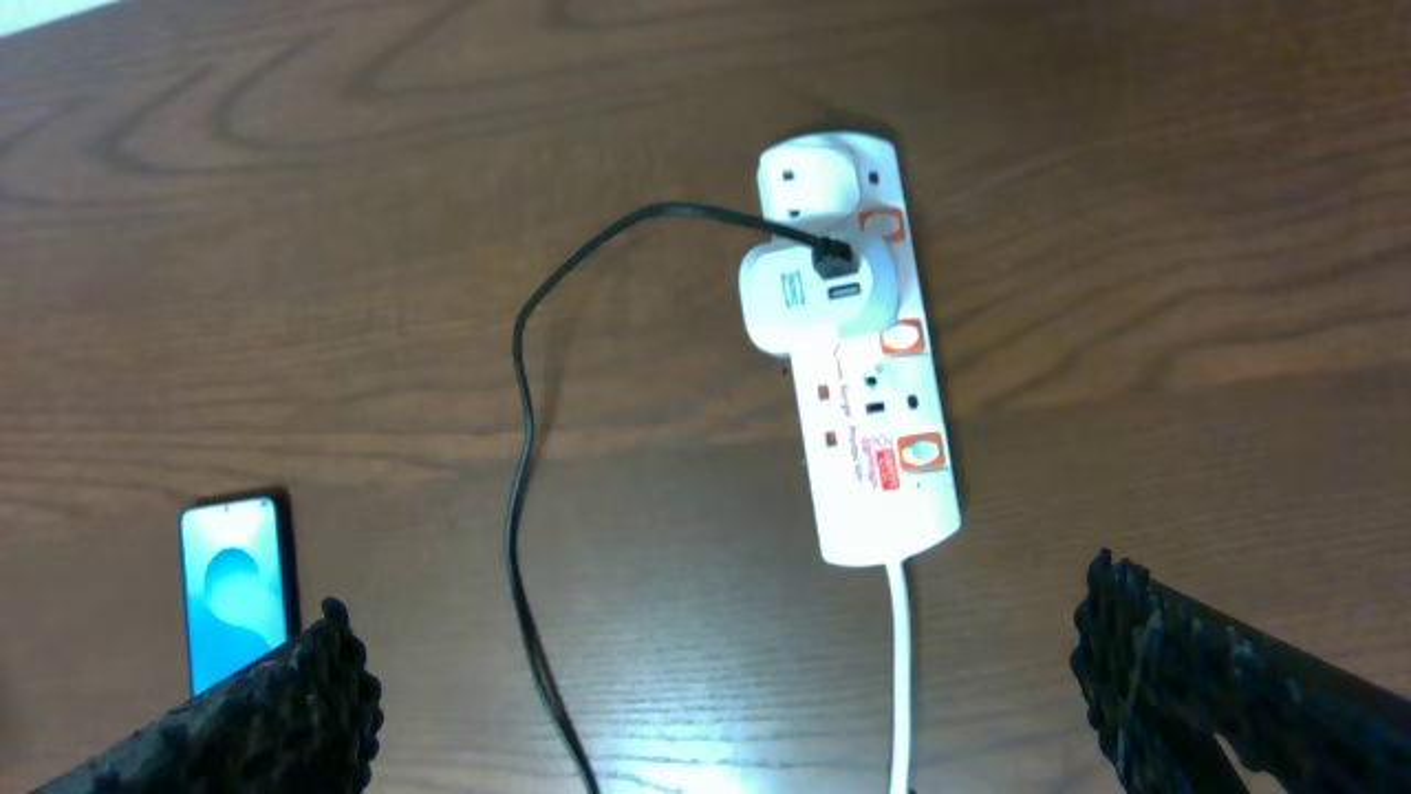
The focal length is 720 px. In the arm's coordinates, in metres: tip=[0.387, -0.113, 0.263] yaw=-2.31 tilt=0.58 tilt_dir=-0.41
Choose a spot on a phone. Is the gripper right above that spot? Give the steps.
Phone: pixel (237, 532)
Spot straight below the gripper: (811, 527)
Gap right in the image ~ -0.341 m
Gap up in the image ~ -0.012 m
Image right, in the arm's axes = (cos(yaw), sin(yaw)) = (cos(-2.31), sin(-2.31)) = (-0.674, -0.739)
Image up, in the arm's axes = (-sin(yaw), cos(yaw)) = (0.739, -0.674)
Move = gap right * image right + gap up * image up = -0.341 * (-0.674, -0.739) + (-0.012) * (0.739, -0.674) = (0.221, 0.260) m
New position = tip + move = (0.387, -0.113) + (0.221, 0.260) = (0.608, 0.147) m
Length of the move = sqrt(0.221**2 + 0.260**2) = 0.341 m
Lined up (within 0.02 m)? 0.341 >= 0.02, so no
